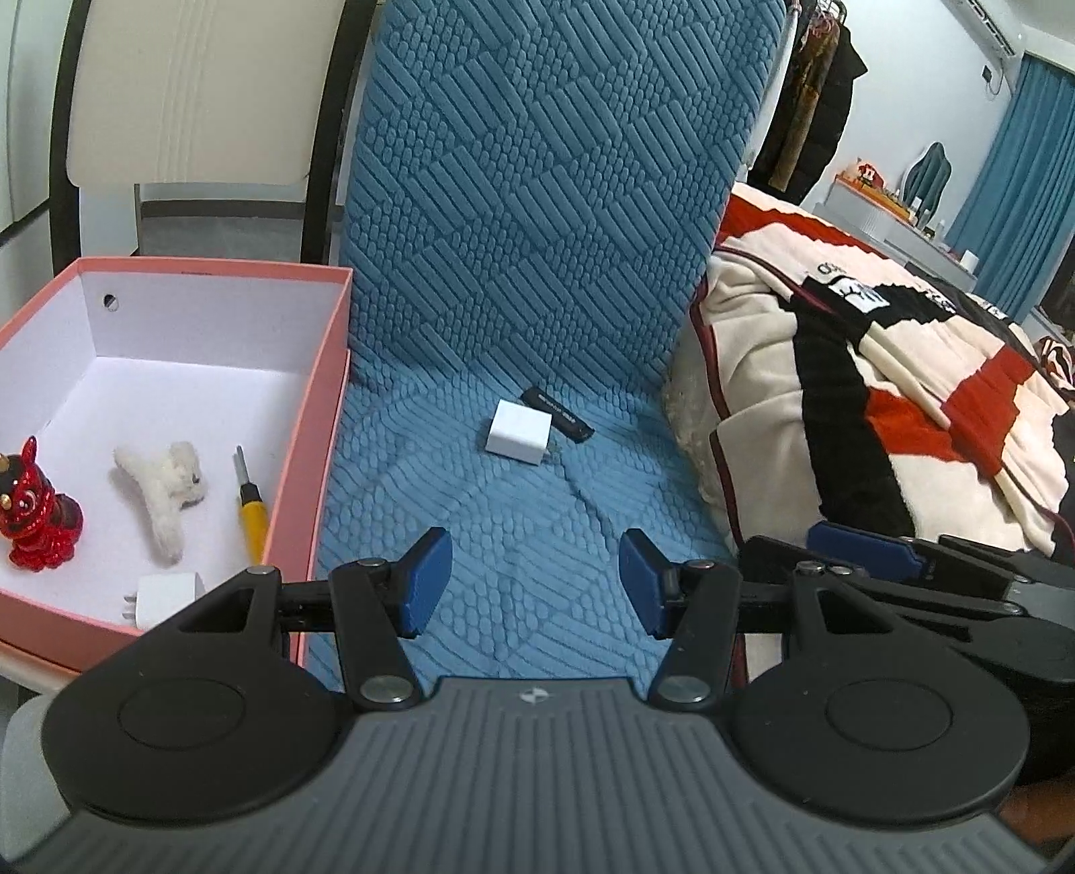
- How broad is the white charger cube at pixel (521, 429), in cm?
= 5.2
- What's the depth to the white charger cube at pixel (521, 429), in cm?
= 45.4
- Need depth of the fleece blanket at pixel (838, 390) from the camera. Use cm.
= 38.2
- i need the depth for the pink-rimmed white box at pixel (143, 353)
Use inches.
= 15.9
